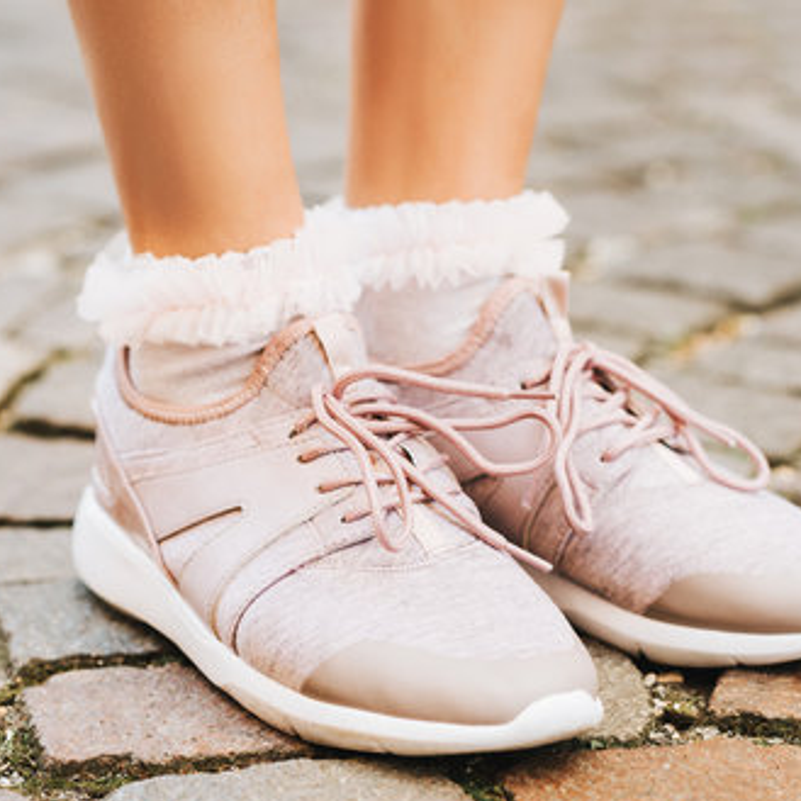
What does the sneaker toe cap at 446,682 measure lengthwise?
A: 28 mm
B: 102 mm
C: 54 mm
=> B: 102 mm
Distance between the pink sneaker at 327,561 and the white rubber sole at 278,699 please
A: 27 mm
B: 13 mm
C: 55 mm
D: 6 mm
=> C: 55 mm
depth from camera for the white rubber sole at 278,699
A: 499 mm
B: 835 mm
=> B: 835 mm
